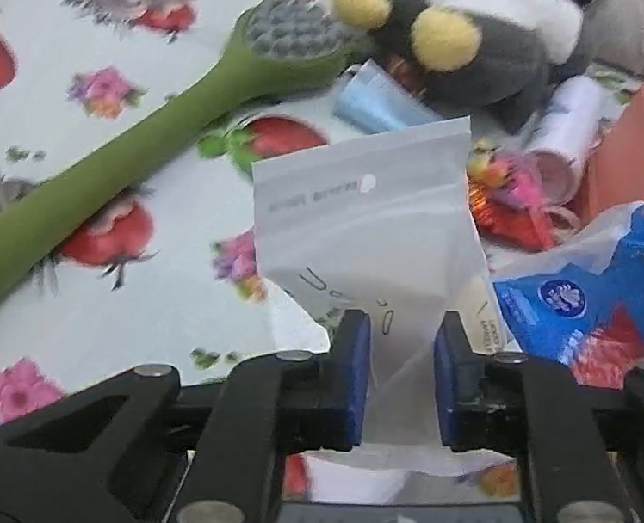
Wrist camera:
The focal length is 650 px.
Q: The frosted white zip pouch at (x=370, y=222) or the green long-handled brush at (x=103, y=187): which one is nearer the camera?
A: the frosted white zip pouch
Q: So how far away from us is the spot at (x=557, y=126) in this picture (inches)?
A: roughly 21.6 inches
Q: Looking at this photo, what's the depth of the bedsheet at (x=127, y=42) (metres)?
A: roughly 0.501 metres
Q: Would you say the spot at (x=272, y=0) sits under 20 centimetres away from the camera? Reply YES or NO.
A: NO
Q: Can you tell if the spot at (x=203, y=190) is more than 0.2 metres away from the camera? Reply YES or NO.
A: YES
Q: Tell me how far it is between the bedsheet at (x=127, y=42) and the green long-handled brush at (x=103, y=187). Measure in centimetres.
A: roughly 18.7 centimetres
